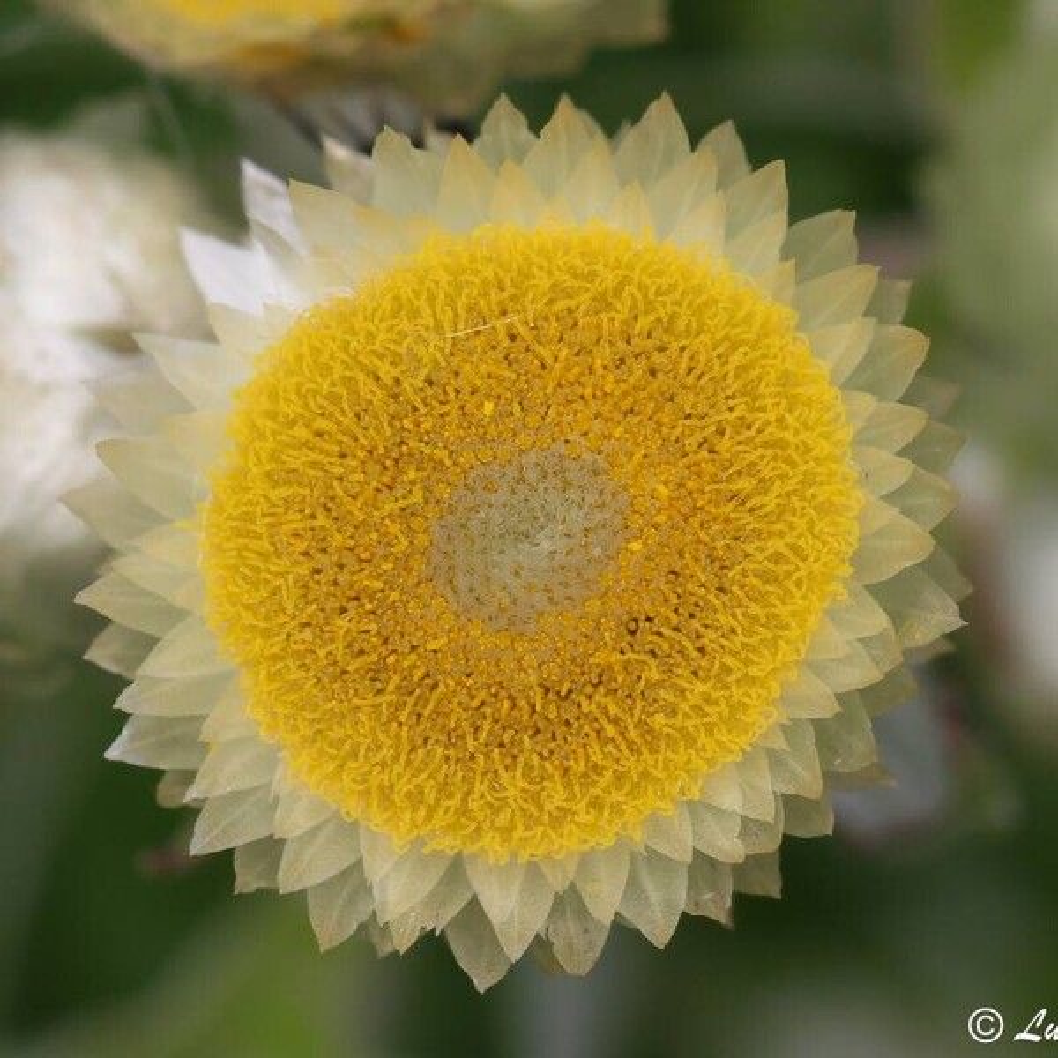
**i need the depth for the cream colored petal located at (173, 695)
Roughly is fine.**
9 centimetres

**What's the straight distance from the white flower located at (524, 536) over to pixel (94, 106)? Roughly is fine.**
4 centimetres

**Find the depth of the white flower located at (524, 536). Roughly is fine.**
9 centimetres

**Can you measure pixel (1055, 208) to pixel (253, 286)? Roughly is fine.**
4 centimetres

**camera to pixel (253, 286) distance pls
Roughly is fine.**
9 centimetres

